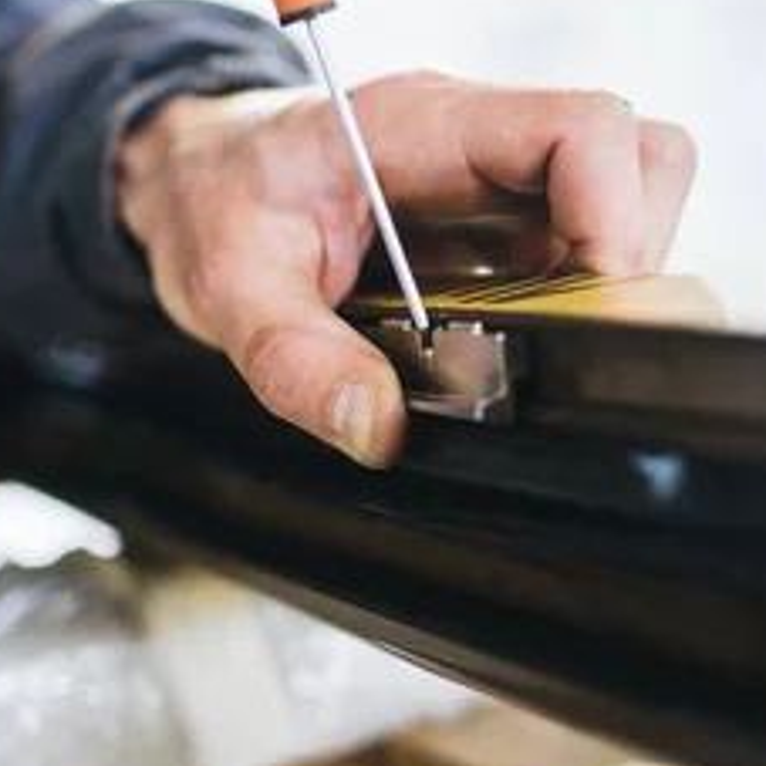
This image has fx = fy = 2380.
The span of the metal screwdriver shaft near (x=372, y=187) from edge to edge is 0.004 m.
